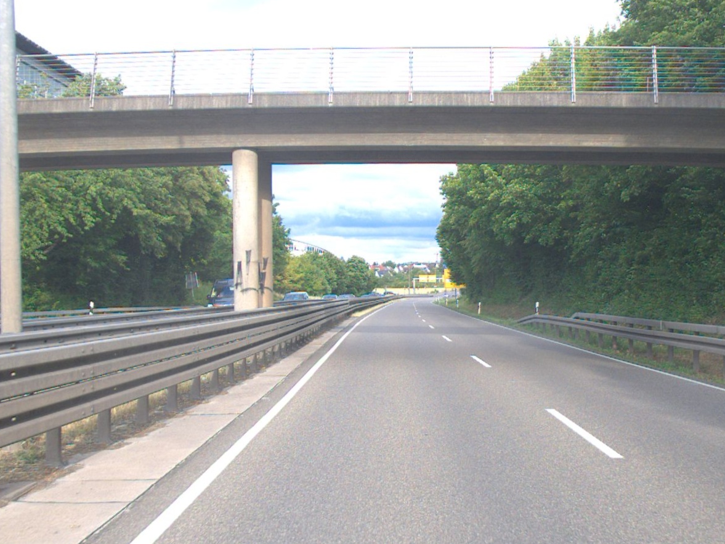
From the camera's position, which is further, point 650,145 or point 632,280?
point 632,280

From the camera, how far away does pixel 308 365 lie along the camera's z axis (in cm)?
2104

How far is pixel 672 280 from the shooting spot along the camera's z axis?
38002mm

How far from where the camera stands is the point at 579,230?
162ft

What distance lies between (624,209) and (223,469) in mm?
35310

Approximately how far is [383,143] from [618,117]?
5.49 metres

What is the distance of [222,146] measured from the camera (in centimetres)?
2400

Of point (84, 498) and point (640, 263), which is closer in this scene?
point (84, 498)

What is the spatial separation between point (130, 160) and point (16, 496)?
20301 mm

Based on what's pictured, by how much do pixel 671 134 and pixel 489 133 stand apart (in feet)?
13.8

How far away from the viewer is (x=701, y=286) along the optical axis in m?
34.9

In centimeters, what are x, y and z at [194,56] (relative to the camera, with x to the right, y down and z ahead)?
(-380, -466, 2290)

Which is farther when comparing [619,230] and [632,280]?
[619,230]

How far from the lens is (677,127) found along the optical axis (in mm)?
22572

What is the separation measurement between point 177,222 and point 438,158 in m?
39.1

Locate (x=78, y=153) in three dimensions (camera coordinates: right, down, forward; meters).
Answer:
(-6.88, -2.75, 24.68)

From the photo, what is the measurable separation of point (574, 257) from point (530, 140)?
31.4 metres

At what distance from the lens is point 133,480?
8223mm

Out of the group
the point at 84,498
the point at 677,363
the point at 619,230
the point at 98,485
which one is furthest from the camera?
the point at 619,230

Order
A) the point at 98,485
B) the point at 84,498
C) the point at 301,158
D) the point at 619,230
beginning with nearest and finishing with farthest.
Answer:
1. the point at 84,498
2. the point at 98,485
3. the point at 301,158
4. the point at 619,230

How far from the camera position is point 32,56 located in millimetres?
23474

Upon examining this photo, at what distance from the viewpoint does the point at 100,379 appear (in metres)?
9.22

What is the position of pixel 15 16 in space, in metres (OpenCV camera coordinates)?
(-3.32, -2.33, 9.81)
